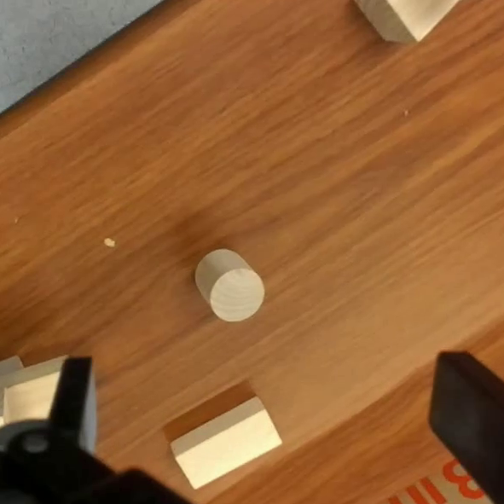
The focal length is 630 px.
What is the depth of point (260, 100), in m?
0.304
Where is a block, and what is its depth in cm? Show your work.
Pixel: (234, 437)
Edges: (180, 467), (271, 419)
Size in pixels = sqrt((271 - 180)^2 + (467 - 419)^2) = 103 px
Physical size ≈ 6.0 cm
Depth = focal length * physical size / size in pixels = 630 * 6.0 / 103 = 36.7 cm
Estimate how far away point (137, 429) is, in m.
0.368
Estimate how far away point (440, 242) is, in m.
0.354
